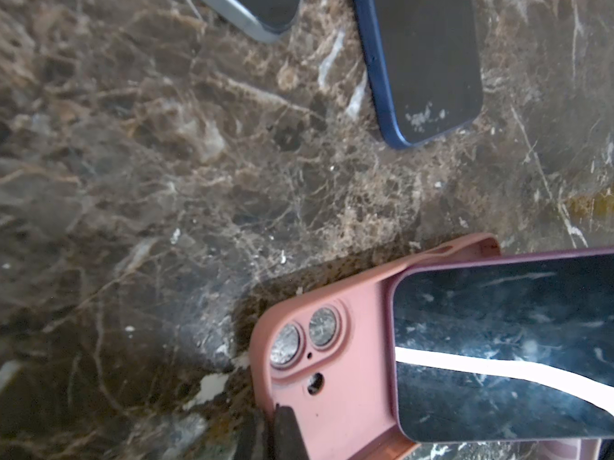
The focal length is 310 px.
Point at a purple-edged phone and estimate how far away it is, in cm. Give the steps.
Location: (590, 318)
Opposite edges: (549, 253), (557, 437)
Size in pixels = sqrt((557 - 549)^2 + (437 - 253)^2) = 184 px
True size: about 7.0 cm
Distance from the camera = focal length * true size / size in pixels = 310 * 7.0 / 184 = 11.8 cm
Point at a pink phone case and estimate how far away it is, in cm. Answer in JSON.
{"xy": [356, 442], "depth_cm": 12.4}
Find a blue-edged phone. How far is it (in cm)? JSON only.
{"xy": [417, 29], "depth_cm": 12.4}
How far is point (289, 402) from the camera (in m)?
0.105
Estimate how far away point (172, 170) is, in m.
0.085
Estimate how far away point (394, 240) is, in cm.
13.4
